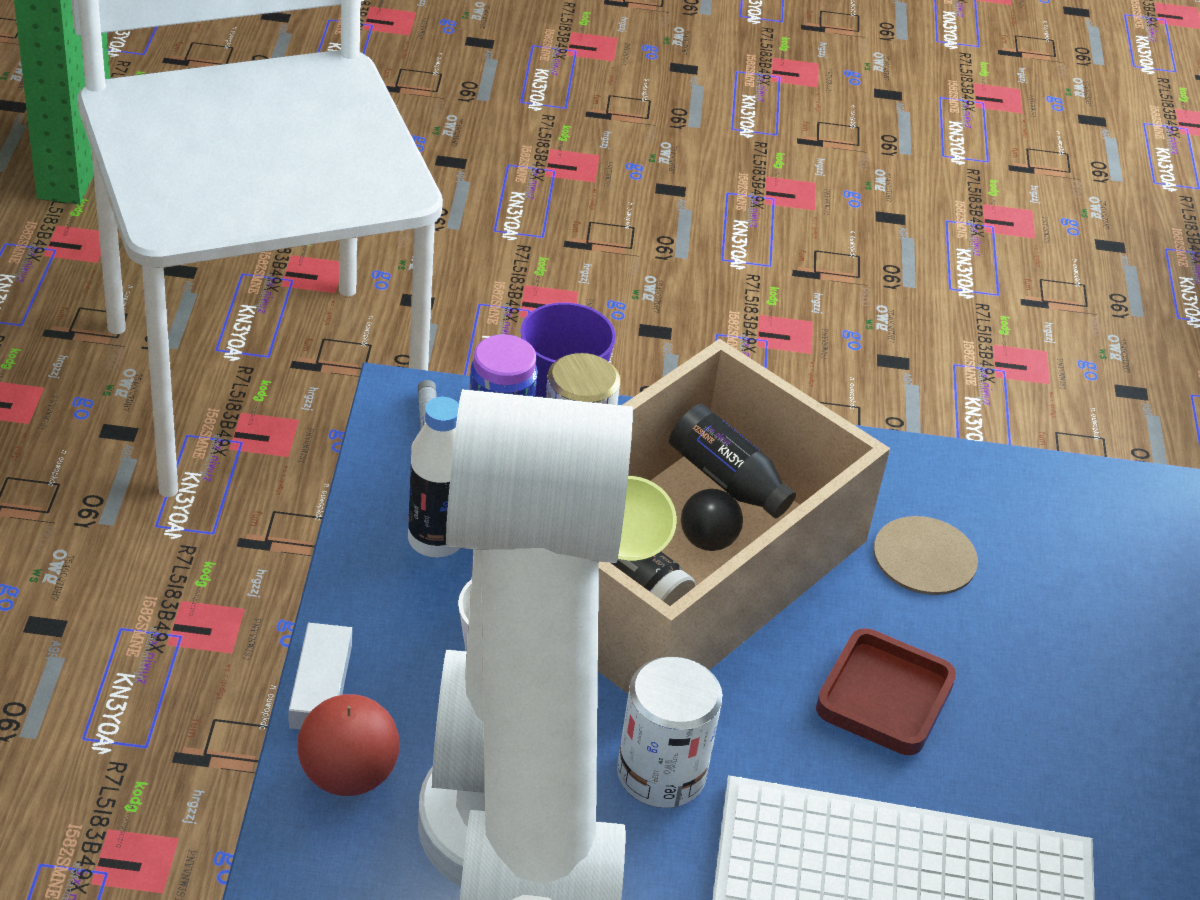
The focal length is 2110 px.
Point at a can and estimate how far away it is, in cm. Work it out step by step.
Pixel: (668, 731)
Edge pixels: (653, 806), (682, 658)
Apparent size = √((682 − 653)² + (806 − 658)²) = 151 px
Real size ≈ 12.6 cm
Depth = focal length × real size / apparent size = 2110 × 12.6 / 151 = 176.1 cm
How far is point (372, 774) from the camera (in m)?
1.659
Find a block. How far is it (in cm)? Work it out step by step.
Pixel: (319, 669)
Edge pixels: (297, 672), (343, 682)
Apparent size = √((343 − 297)² + (682 − 672)²) = 47 px
Real size ≈ 4.0 cm
Depth = focal length × real size / apparent size = 2110 × 4.0 / 47 = 179.6 cm
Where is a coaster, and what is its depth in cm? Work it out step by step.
Pixel: (925, 555)
Edge pixels: (875, 541), (975, 569)
Apparent size = √((975 − 875)² + (569 − 541)²) = 104 px
Real size ≈ 9.5 cm
Depth = focal length × real size / apparent size = 2110 × 9.5 / 104 = 192.7 cm
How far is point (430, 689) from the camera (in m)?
1.784
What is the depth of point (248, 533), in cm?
306.2
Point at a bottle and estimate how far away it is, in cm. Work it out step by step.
Pixel: (730, 460)
Edge pixels: (680, 419), (787, 507)
Apparent size = √((787 − 680)² + (507 − 419)²) = 139 px
Real size ≈ 12.7 cm
Depth = focal length × real size / apparent size = 2110 × 12.7 / 139 = 192.8 cm
